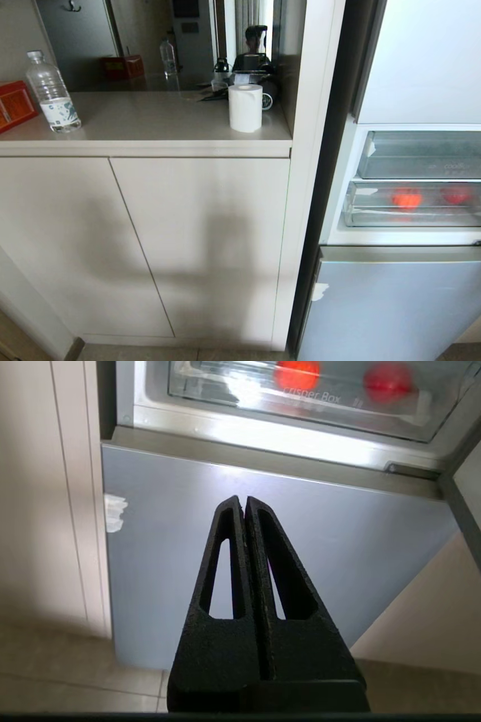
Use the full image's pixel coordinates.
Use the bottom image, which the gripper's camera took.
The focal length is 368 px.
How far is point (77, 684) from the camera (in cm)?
109.0
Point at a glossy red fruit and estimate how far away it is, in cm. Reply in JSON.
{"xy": [388, 379], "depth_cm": 56.7}
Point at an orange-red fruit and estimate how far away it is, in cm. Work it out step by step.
Position in the image: (297, 371)
Edge pixels: (276, 368), (319, 377)
Size in pixels = √((319 − 276)² + (377 − 368)²) = 44 px
Physical size ≈ 6.8 cm
Distance from the camera = focal length × physical size ÷ size in pixels = 368 × 6.8 ÷ 44 = 56.9 cm
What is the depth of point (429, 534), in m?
0.678
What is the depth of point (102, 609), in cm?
105.1
